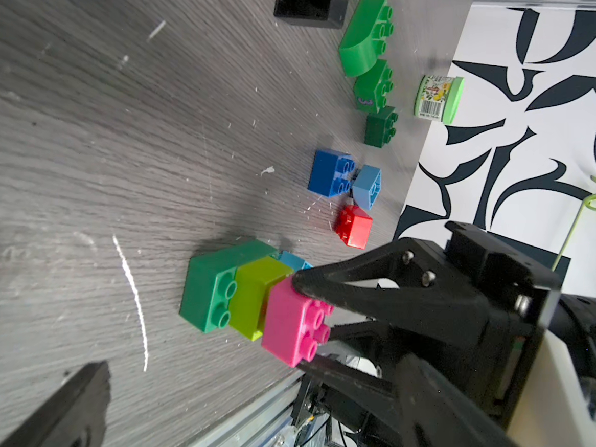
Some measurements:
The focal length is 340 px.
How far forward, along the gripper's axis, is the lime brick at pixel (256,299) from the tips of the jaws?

6.7 cm

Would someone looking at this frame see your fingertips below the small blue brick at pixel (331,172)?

yes

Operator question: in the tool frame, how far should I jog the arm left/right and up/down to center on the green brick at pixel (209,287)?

left 1.9 cm and down 2.8 cm

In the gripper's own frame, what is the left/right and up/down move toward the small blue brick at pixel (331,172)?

right 6.4 cm and down 2.0 cm

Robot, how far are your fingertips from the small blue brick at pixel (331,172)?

19.0 cm

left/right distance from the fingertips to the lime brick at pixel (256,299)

right 0.4 cm

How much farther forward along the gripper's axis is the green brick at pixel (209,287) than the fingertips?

6.8 cm

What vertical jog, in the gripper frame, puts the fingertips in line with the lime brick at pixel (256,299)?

down 3.5 cm

